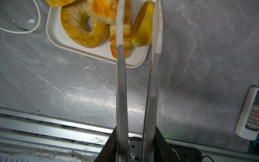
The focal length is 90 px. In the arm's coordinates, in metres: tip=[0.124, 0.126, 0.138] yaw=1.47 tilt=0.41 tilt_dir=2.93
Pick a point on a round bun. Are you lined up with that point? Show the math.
Round bun: pixel (143, 25)
Going straight down, the gripper lands at: (131, 96)
Offset right in the picture ≈ 0.020 m
Offset up in the picture ≈ 0.133 m
Picture right, in the arm's axes = (cos(yaw), sin(yaw)) = (cos(1.47), sin(1.47)) = (0.101, 0.995)
Picture up, in the arm's axes = (-sin(yaw), cos(yaw)) = (-0.995, 0.101)
Move = offset right * picture right + offset up * picture up = 0.020 * (0.101, 0.995) + 0.133 * (-0.995, 0.101) = (-0.130, 0.033) m
New position = tip + move = (0.124, 0.126) + (-0.130, 0.033) = (-0.006, 0.159) m
Length of the move = sqrt((-0.130)^2 + 0.033^2) = 0.134 m
Lined up (within 0.02 m)? 0.134 >= 0.02, so no
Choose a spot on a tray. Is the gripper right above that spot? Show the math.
Tray: pixel (67, 40)
Going straight down, the gripper lands at: (131, 96)
Offset right in the picture ≈ -0.145 m
Offset up in the picture ≈ 0.125 m
Picture right, in the arm's axes = (cos(yaw), sin(yaw)) = (cos(1.47), sin(1.47)) = (0.101, 0.995)
Picture up, in the arm's axes = (-sin(yaw), cos(yaw)) = (-0.995, 0.101)
Move = offset right * picture right + offset up * picture up = -0.145 * (0.101, 0.995) + 0.125 * (-0.995, 0.101) = (-0.139, -0.132) m
New position = tip + move = (0.124, 0.126) + (-0.139, -0.132) = (-0.015, -0.006) m
Length of the move = sqrt((-0.139)^2 + (-0.132)^2) = 0.192 m
Lined up (within 0.02 m)? 0.192 >= 0.02, so no
